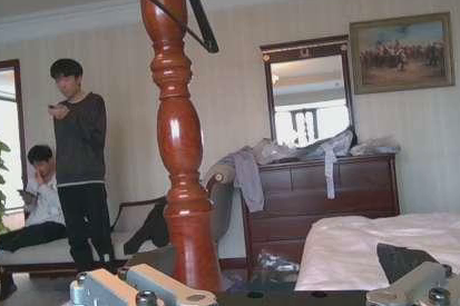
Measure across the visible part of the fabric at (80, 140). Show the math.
Physical span ~ 57.8 cm
Edge pixels: (79, 101), (83, 182)
Apparent span = sqrt((83 - 79)**2 + (182 - 101)**2) = 81 px
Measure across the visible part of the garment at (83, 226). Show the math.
Physical span ~ 29.2 cm
Edge pixels: (67, 230), (109, 221)
Apparent span = sqrt((109 - 67)**2 + (230 - 221)**2) = 43 px
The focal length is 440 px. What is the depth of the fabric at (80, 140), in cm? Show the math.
Depth = focal length * physical span / apparent span = 440 * 57.8 / 81 = 314.0 cm
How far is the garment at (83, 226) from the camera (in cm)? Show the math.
Depth = focal length * physical span / apparent span = 440 * 29.2 / 43 = 298.8 cm
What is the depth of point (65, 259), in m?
3.296
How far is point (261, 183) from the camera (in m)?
3.339
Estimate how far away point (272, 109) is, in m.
3.770
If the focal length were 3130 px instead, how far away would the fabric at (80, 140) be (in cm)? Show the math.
Depth = focal length * physical span / apparent span = 3130 * 57.8 / 81 = 2233.5 cm
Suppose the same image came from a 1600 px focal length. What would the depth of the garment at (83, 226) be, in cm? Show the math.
Depth = focal length * physical span / apparent span = 1600 * 29.2 / 43 = 1086.5 cm
